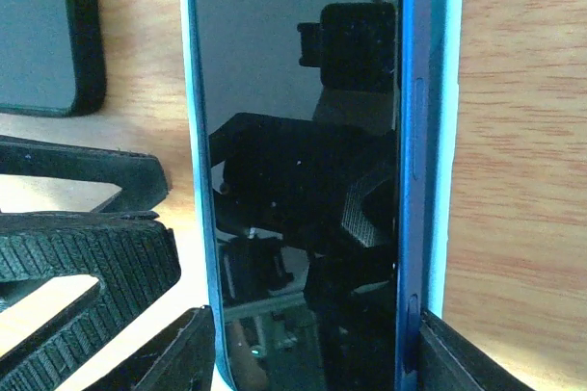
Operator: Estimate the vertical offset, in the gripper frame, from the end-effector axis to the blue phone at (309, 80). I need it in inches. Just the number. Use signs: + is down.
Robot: -2.2
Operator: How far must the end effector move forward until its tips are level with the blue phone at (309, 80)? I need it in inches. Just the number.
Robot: 0.9
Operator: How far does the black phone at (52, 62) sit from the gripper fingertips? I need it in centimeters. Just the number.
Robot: 13.3
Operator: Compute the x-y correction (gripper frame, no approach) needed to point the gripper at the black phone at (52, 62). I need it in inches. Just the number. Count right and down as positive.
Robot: -3.8, -2.2
